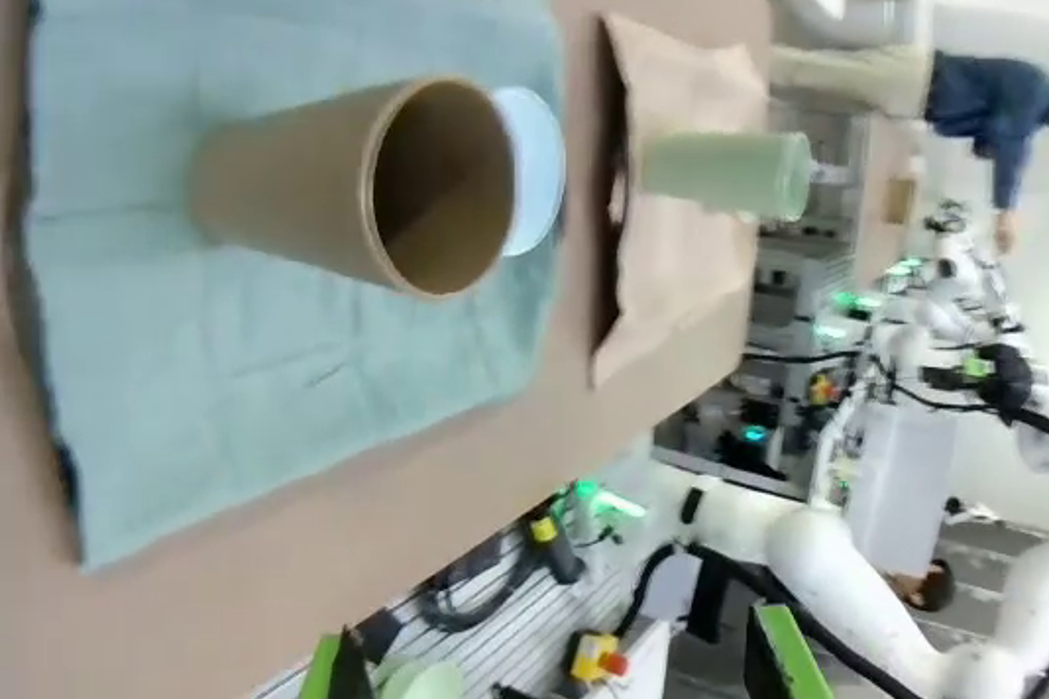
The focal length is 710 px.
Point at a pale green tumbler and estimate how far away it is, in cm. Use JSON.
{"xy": [739, 171], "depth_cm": 65.0}
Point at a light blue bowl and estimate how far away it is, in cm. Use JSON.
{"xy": [543, 179], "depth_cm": 48.7}
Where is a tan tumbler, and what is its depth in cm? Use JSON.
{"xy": [360, 195], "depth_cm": 22.0}
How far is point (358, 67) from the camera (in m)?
0.378
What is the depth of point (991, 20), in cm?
295.5
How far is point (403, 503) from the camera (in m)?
0.521
